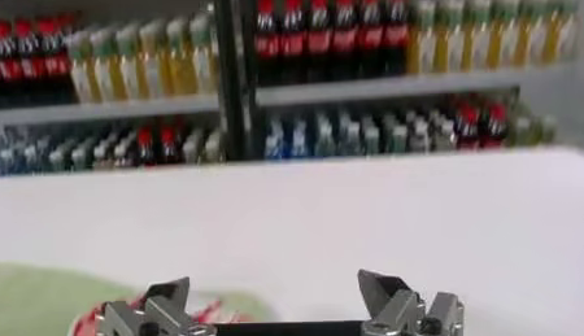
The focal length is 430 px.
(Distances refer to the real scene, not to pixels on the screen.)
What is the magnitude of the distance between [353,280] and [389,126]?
3.463 feet

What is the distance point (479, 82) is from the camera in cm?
124.2

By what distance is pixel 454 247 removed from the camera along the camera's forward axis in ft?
1.227

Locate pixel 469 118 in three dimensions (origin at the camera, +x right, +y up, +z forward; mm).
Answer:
(506, 140, 1275)

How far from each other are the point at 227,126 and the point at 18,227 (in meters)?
0.762

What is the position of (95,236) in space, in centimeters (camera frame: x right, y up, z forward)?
(-20.0, -7.0, 42.2)

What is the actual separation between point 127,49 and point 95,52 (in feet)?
0.314

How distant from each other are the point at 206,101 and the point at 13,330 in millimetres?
984

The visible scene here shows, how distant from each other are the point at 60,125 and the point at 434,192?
145.4 centimetres

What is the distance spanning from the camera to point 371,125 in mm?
1368

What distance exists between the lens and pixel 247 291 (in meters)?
0.334

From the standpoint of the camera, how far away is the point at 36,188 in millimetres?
540

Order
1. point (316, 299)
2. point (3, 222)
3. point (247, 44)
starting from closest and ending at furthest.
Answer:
point (316, 299) → point (3, 222) → point (247, 44)

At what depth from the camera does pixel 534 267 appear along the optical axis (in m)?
0.342

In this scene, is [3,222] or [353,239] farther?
[3,222]

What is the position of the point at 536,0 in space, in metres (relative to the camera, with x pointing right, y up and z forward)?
(0.633, 0.433, 1.178)

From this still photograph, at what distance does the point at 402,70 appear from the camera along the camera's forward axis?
4.143 ft

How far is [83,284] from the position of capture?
349 millimetres

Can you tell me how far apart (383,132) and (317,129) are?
20.2 centimetres

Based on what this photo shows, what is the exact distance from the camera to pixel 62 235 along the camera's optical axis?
0.426 meters

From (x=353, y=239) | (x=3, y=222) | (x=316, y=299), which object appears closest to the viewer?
(x=316, y=299)

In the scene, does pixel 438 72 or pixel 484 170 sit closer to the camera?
pixel 484 170

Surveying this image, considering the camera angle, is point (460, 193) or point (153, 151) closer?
point (460, 193)
